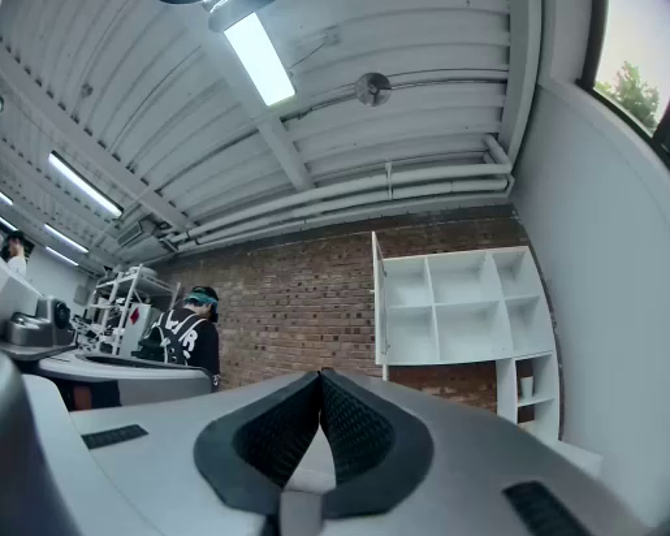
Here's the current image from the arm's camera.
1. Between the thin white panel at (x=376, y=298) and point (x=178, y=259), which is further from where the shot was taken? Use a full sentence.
Looking at point (x=178, y=259) and the thin white panel at (x=376, y=298), the one further back is point (x=178, y=259).
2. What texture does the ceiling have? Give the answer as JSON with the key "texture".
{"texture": "ridged, like corrugated sheeting"}
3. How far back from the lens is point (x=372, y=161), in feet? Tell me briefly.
The camera is separated from point (x=372, y=161) by 5.6 feet.
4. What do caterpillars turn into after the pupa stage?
Butterflies or moths
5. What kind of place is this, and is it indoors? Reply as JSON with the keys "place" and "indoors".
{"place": "workshop or lab-like room", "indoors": true}
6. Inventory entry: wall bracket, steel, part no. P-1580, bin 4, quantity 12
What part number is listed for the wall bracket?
P-1580
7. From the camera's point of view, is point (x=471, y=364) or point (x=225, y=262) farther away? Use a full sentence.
Of point (x=225, y=262) and point (x=471, y=364), the one with the larger depth is point (x=225, y=262).
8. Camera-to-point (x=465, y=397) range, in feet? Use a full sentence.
In this image, the depth of point (x=465, y=397) is roughly 3.3 feet.
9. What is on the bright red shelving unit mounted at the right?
The shelving is white, and mostly empty.
